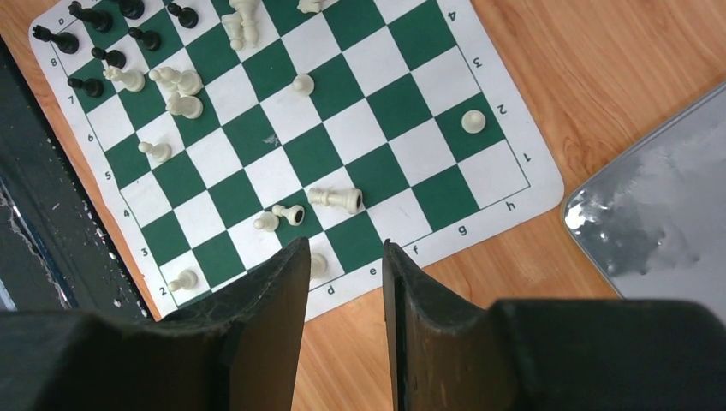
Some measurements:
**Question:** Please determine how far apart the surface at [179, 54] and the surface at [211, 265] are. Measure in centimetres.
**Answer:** Measured point to point, the surface at [179, 54] and the surface at [211, 265] are 17.5 cm apart.

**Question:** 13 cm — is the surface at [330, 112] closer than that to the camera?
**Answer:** no

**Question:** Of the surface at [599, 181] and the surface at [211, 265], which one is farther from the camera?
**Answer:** Of the surface at [211, 265] and the surface at [599, 181], the one sitting further away is the surface at [211, 265].

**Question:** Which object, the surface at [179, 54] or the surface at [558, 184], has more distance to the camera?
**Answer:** Of the two, the surface at [179, 54] and the surface at [558, 184], the farther is the surface at [179, 54].

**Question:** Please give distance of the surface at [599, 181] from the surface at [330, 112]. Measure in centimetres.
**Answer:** The distance separating the surface at [599, 181] and the surface at [330, 112] is roughly 19.3 cm.

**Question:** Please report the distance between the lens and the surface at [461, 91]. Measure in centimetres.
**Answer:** Looking through the camera, the surface at [461, 91] is about 25.8 cm away.

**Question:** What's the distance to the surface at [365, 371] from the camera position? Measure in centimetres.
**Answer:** The distance between the lens and the surface at [365, 371] is 28.7 cm.

